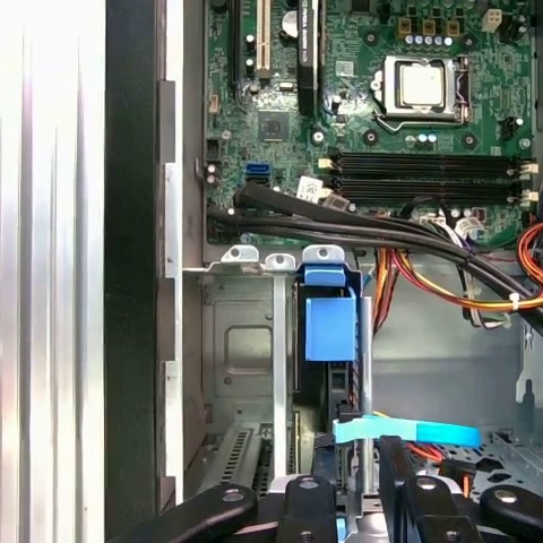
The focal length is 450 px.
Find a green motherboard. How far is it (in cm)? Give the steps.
Position in the image: (256, 123)
Opposite edges: (206, 104), (532, 104)
Size in pixels = 532 - 206 = 326 px
Real size ≈ 24.5 cm
Depth = focal length * real size / size in pixels = 450 * 24.5 / 326 = 33.8 cm
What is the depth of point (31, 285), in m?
0.326
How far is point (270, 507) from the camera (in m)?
0.106
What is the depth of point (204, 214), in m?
0.318
